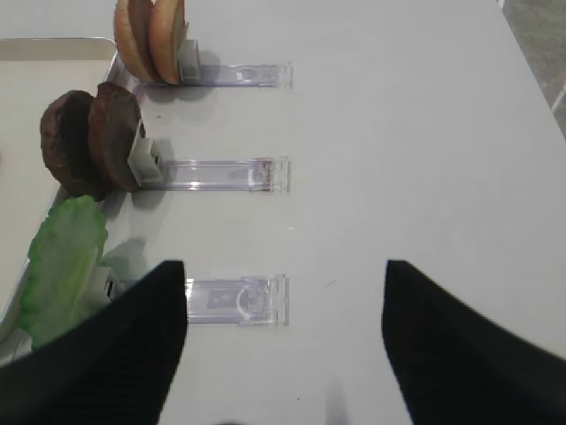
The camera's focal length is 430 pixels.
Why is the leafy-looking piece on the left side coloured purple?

It isn't purple; the leafy-looking piece on the left is green.

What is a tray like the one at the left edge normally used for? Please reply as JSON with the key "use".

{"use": "holding or carrying items"}

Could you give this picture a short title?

Toy burger pieces on a white table

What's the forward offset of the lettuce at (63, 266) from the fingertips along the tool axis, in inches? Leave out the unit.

5.0

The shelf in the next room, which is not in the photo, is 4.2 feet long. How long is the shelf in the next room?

4.2 feet

